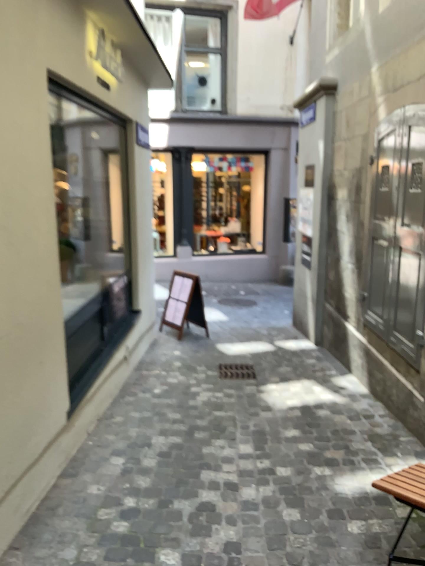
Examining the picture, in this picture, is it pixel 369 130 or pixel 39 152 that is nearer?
pixel 39 152

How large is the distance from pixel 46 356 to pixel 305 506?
60.1 inches

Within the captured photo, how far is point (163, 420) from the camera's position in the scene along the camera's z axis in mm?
3479

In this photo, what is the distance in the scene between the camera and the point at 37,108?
2297 millimetres

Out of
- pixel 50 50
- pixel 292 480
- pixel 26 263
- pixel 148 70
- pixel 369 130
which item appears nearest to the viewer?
pixel 26 263

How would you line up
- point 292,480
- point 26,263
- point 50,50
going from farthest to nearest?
point 292,480 > point 50,50 > point 26,263

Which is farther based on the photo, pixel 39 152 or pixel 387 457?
pixel 387 457

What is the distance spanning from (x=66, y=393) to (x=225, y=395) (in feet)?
5.35

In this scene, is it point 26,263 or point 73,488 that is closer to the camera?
point 26,263

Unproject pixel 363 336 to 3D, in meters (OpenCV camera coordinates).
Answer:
(1.28, 0.47, 4.07)

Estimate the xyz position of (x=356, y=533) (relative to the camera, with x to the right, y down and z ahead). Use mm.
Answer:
(659, 1161, 2199)

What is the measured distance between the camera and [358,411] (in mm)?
3588

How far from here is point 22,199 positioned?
2178mm

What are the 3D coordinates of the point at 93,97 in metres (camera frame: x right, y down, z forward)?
(-0.82, -1.25, 3.24)

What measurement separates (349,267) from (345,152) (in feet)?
3.76

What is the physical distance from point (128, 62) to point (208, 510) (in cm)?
363

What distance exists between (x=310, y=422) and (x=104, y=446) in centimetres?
145

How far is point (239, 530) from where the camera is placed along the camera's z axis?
2242 mm

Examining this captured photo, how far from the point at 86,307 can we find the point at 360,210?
8.04 feet

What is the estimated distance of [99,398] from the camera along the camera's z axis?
3576 millimetres

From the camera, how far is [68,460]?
2.79 meters

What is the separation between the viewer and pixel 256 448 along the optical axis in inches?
121

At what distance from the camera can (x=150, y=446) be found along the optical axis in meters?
3.06
